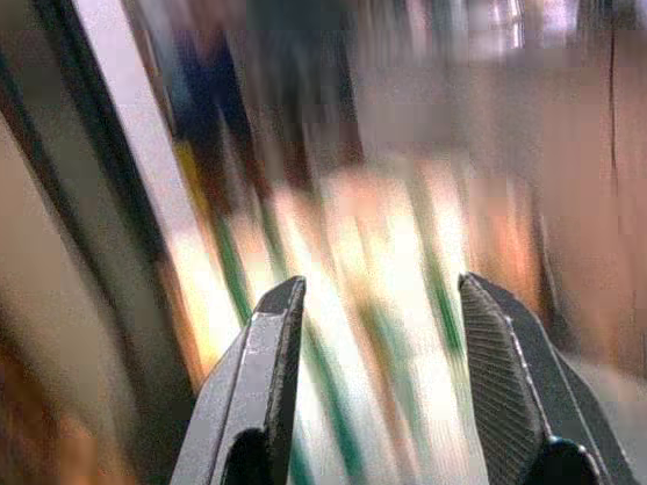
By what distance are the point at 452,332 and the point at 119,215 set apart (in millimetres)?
692

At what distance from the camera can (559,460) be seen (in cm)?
6.8

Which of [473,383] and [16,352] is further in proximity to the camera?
[16,352]

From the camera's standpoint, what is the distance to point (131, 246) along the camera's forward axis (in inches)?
34.80

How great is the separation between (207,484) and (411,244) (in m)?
0.319

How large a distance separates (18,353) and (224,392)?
0.982 metres

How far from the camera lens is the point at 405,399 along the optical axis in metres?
0.367

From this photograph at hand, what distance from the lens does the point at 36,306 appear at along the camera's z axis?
0.852m

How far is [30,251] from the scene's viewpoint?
79.8 centimetres

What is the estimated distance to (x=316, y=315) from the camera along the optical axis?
0.348 metres

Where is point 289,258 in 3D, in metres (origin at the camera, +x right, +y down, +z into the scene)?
(-0.024, 0.011, 0.354)

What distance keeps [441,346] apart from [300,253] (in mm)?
136

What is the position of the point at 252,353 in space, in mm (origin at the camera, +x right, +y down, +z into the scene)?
(-12, 19, 81)

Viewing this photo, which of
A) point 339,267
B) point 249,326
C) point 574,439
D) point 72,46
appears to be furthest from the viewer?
point 72,46

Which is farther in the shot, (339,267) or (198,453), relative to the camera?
(339,267)

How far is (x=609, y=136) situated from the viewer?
0.919 metres

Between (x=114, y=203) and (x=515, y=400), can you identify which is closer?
(x=515, y=400)

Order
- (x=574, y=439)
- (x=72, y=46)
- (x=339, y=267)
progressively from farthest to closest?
(x=72, y=46), (x=339, y=267), (x=574, y=439)

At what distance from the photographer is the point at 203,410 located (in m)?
0.074

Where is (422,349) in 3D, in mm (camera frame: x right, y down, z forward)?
(78, 84, 371)

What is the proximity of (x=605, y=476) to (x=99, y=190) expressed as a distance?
0.880 m

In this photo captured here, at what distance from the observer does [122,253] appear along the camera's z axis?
851 mm

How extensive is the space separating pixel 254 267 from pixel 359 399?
0.127 metres
